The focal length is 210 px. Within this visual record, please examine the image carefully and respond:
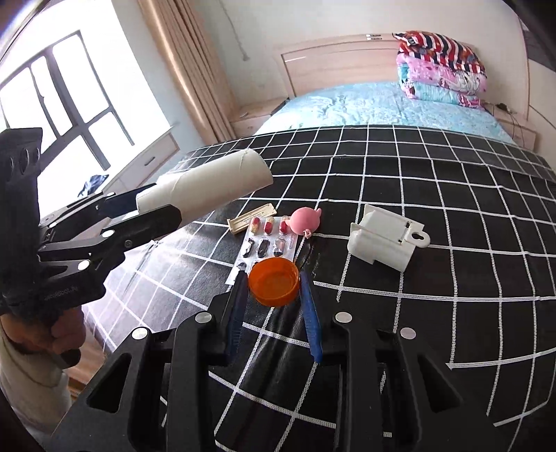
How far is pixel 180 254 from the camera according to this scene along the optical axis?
0.245 metres

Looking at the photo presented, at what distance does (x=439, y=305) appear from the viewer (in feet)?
0.382

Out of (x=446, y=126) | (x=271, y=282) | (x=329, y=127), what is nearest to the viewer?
(x=271, y=282)

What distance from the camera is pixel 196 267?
0.726 ft

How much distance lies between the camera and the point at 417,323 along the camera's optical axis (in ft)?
0.380

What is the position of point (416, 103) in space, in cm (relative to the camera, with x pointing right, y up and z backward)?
(83.8, 74.4, -92.7)

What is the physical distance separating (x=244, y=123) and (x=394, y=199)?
70.79 inches

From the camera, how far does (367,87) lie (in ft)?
4.305

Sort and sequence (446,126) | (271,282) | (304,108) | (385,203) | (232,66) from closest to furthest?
(271,282)
(385,203)
(446,126)
(304,108)
(232,66)

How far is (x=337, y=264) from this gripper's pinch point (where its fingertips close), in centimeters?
6.7

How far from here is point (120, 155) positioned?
161.8 cm

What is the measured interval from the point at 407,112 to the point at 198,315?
1.264 m

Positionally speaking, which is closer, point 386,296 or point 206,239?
point 386,296

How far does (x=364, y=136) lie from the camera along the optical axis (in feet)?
1.038

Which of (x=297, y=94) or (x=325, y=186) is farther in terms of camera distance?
(x=297, y=94)

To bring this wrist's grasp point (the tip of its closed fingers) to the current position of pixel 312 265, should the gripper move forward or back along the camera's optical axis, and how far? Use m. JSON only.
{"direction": "forward", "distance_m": 0.052}

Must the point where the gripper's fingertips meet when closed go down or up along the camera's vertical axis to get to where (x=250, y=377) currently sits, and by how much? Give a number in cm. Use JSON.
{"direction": "down", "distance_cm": 7.3}

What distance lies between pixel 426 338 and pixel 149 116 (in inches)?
81.05

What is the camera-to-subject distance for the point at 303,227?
0.194 metres

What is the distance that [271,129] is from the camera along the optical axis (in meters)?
1.190

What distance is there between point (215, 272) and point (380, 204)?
0.603 ft

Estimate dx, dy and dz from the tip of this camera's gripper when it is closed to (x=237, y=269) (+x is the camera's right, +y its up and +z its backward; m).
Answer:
(-0.040, -0.004, -0.072)

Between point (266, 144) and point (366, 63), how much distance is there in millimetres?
1618

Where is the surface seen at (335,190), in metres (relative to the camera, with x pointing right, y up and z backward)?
(0.067, 0.043, -0.242)

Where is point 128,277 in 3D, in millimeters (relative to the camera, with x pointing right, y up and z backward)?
(-215, -73, -247)

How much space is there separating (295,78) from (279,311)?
2.017m

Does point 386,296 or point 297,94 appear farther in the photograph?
point 297,94
